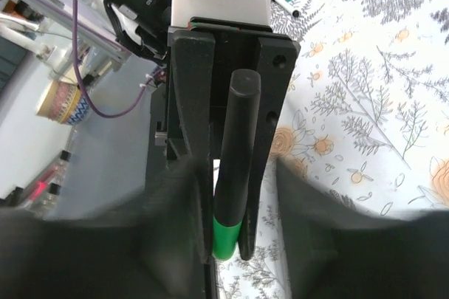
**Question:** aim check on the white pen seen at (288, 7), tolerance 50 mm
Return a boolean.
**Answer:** False

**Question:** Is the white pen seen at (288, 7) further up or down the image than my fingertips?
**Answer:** Up.

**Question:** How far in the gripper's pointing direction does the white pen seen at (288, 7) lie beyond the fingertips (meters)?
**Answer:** About 0.319 m.

